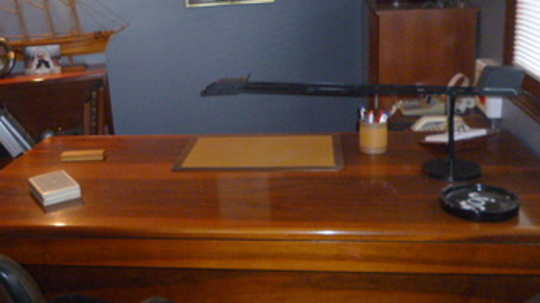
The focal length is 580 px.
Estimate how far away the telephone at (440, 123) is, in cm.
239.3
